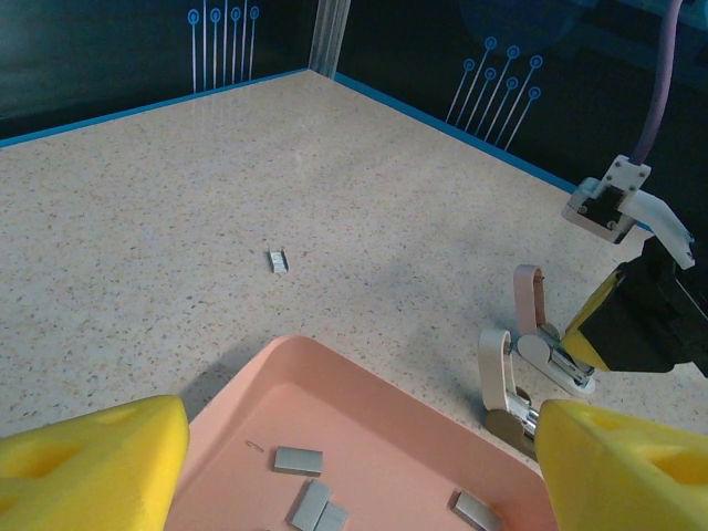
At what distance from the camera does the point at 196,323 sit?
0.991 ft

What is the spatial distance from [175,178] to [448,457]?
13.69 inches

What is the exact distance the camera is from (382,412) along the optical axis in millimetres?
261

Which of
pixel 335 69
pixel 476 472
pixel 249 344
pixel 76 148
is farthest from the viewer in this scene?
pixel 335 69

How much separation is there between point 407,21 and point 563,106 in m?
0.279

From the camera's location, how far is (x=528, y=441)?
28.2 centimetres

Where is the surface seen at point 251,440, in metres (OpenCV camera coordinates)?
(-0.059, 0.102, 0.249)

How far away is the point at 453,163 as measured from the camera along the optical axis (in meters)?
0.599

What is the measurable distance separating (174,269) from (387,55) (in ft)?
1.877

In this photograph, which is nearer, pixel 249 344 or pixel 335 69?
pixel 249 344

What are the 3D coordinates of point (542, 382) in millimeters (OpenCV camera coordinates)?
(150, 93, 340)

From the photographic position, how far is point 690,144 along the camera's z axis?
568mm

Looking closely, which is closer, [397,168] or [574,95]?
[397,168]

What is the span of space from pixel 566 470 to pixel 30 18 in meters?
0.533

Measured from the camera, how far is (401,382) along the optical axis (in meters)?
0.307

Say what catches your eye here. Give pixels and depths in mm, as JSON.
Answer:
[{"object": "pink tray", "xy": [365, 382], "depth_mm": 257}]

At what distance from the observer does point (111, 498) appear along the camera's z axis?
67 mm

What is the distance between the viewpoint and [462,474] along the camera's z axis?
25.2 centimetres
